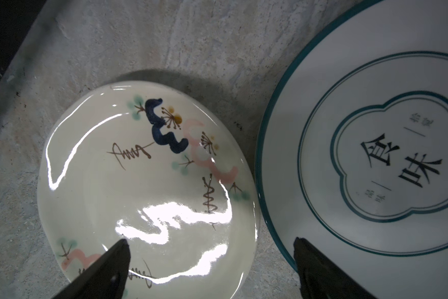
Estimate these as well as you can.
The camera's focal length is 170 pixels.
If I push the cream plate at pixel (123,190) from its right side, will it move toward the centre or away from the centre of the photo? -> away from the centre
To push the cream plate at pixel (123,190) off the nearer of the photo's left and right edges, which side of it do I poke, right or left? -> right
